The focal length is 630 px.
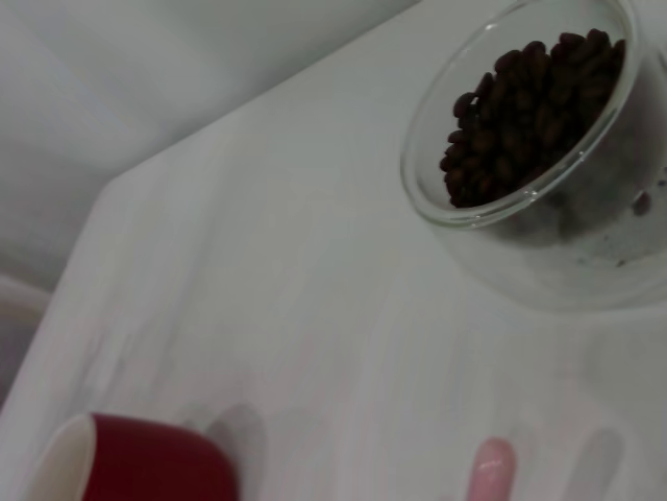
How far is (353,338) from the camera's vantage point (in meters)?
0.313

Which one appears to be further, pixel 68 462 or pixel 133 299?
pixel 133 299

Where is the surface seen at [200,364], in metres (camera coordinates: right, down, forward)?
(-0.094, 0.076, 0.425)

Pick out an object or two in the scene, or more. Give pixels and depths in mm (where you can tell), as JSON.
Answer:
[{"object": "glass", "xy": [542, 188]}, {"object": "counter", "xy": [272, 271], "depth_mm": 405}, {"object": "red cup", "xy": [137, 459], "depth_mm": 306}]

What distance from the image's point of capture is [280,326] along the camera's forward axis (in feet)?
1.212

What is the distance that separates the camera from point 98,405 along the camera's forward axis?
532 millimetres

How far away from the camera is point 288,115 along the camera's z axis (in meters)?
0.494

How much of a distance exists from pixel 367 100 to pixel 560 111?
210 mm

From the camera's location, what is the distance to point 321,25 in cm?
48.0

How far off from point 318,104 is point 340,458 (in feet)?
0.878

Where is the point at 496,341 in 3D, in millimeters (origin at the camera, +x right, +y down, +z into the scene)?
(61, 35, 247)

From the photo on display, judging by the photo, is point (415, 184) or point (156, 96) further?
point (156, 96)

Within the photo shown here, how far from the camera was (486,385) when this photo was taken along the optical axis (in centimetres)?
24.2

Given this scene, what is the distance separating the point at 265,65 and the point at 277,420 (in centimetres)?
32.3

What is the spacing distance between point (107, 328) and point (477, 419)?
452 millimetres

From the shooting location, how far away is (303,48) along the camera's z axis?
50.8 centimetres

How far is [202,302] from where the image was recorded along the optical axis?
465 mm

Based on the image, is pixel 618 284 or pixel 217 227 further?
pixel 217 227
